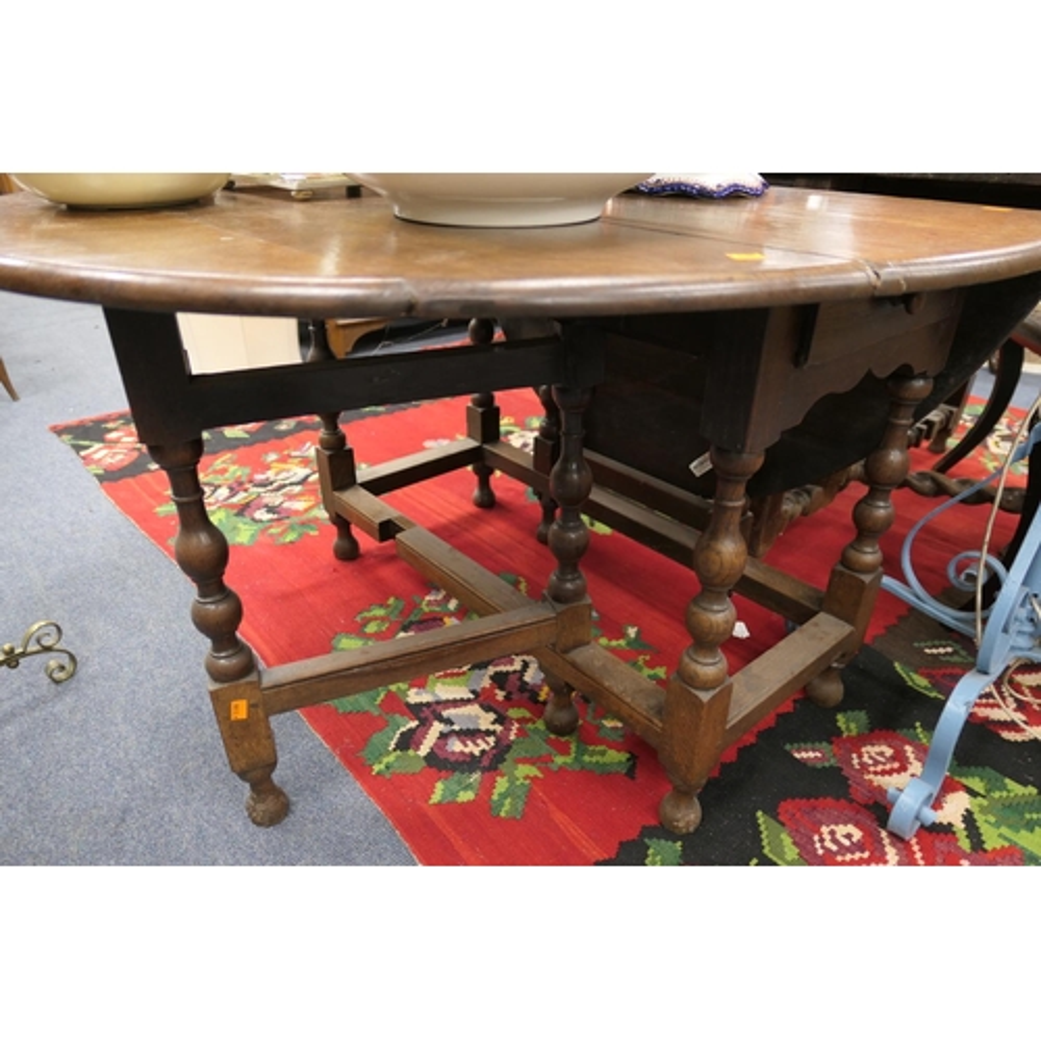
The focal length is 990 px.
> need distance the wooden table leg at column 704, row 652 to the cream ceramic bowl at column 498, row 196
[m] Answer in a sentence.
Measured in 3D, the distance from the wooden table leg at column 704, row 652 to the cream ceramic bowl at column 498, row 196 is 0.65 m.
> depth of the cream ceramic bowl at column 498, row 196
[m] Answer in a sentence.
The camera is separated from the cream ceramic bowl at column 498, row 196 by 1.13 m.
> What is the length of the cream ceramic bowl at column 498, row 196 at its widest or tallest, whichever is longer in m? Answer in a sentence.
The estimated length of the cream ceramic bowl at column 498, row 196 is 0.35 m.
